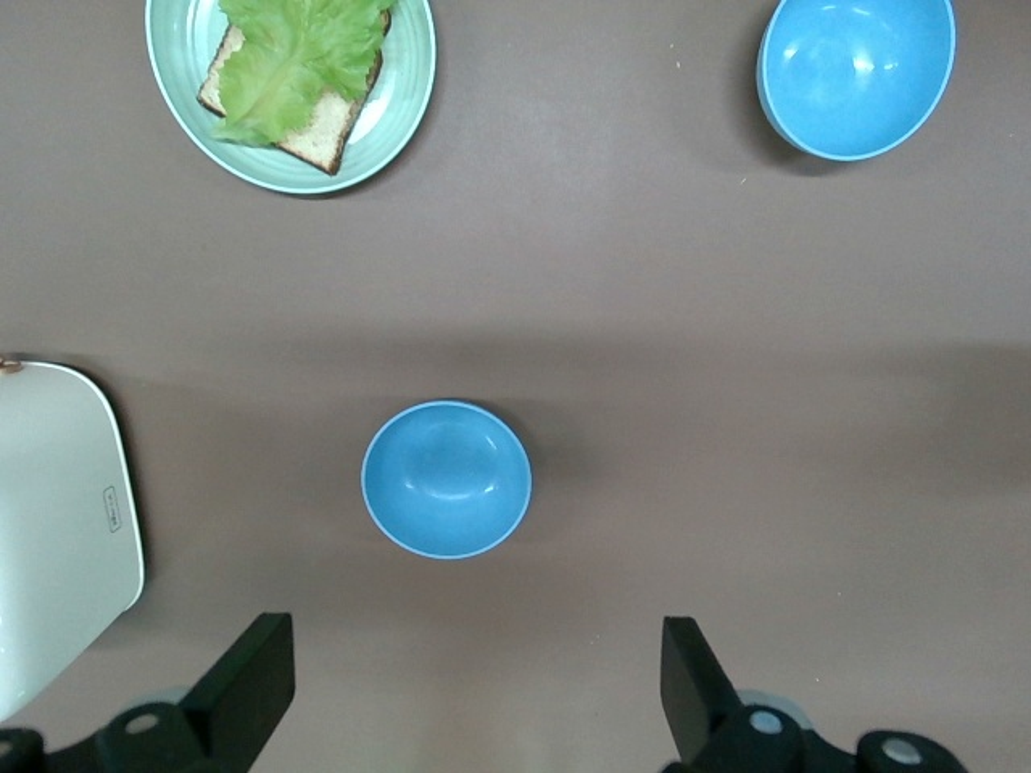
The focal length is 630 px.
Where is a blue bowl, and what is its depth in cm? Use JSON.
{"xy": [445, 471], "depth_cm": 53.3}
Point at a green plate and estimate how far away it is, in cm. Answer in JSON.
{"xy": [184, 28], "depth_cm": 43.6}
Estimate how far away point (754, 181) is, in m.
0.485
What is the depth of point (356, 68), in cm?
43.3
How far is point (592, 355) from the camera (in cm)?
51.9
